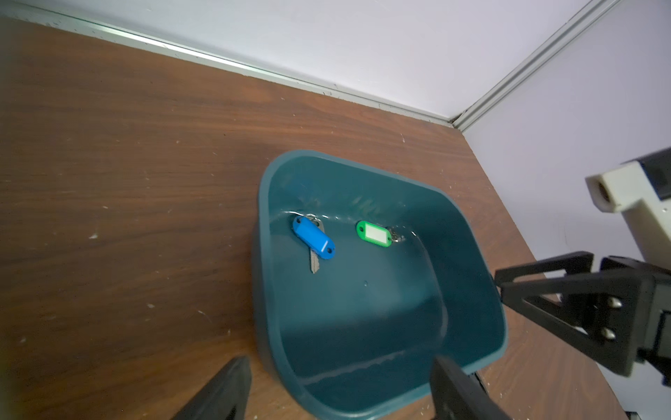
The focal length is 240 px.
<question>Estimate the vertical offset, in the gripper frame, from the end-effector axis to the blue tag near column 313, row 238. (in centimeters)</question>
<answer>2.0 cm down</answer>
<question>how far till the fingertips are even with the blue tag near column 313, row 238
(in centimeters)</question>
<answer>12.8 cm</answer>
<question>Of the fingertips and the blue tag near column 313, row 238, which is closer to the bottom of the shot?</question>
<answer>the fingertips</answer>
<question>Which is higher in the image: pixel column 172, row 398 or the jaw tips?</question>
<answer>the jaw tips</answer>
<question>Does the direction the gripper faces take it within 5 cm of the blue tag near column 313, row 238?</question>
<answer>yep</answer>
